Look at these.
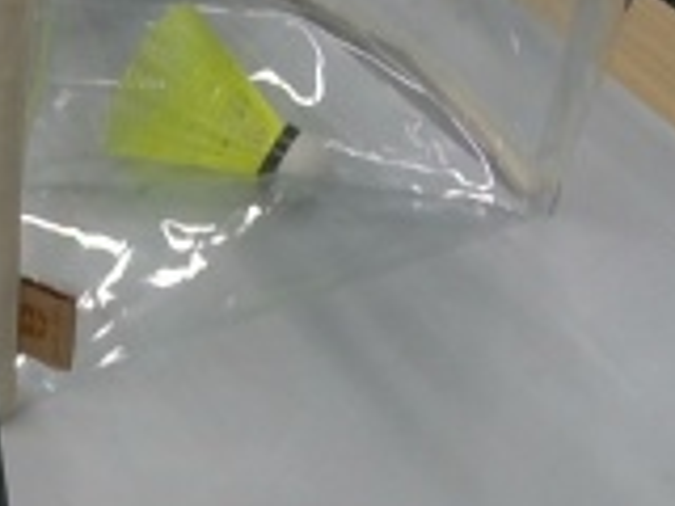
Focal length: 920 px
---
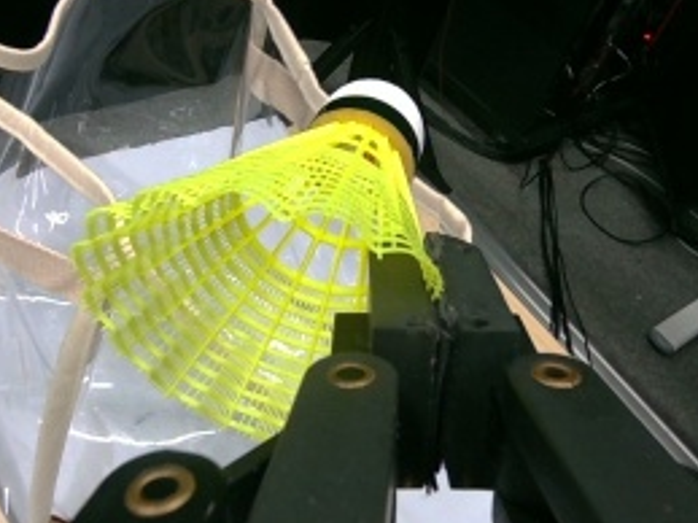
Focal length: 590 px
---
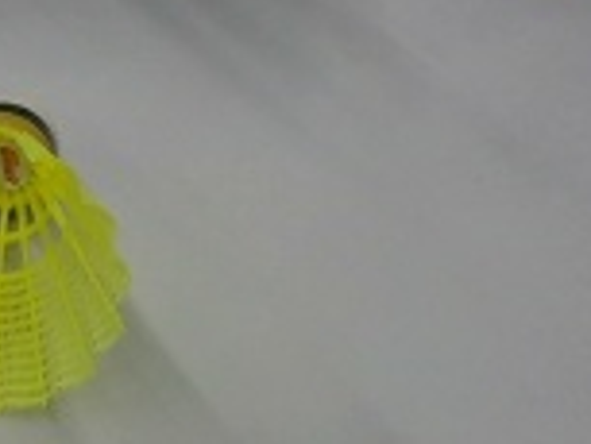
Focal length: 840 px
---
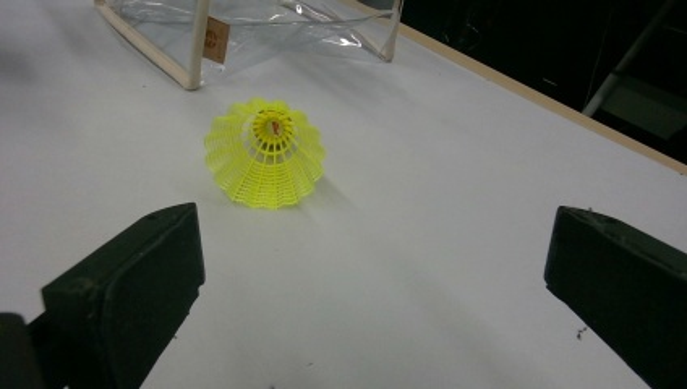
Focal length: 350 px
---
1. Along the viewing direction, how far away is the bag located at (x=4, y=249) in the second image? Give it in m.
0.242 m
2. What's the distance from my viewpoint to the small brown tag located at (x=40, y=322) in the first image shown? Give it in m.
0.273 m
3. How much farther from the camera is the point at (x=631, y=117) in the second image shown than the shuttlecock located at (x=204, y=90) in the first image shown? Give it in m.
1.478 m
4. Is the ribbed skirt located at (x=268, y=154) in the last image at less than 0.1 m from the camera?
No
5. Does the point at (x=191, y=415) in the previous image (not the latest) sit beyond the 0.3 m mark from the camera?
No
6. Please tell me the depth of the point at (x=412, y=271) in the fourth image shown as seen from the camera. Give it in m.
0.194 m
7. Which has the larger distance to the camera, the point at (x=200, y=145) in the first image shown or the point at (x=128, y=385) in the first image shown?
The point at (x=200, y=145) in the first image shown
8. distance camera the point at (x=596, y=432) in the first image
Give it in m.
0.302 m
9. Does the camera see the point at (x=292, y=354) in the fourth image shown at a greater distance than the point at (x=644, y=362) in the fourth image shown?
Yes
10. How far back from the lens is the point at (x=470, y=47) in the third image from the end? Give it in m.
1.636 m
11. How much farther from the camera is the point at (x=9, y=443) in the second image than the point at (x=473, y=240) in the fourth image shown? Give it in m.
0.123 m
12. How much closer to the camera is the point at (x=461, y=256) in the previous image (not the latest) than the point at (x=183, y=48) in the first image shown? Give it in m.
0.123 m
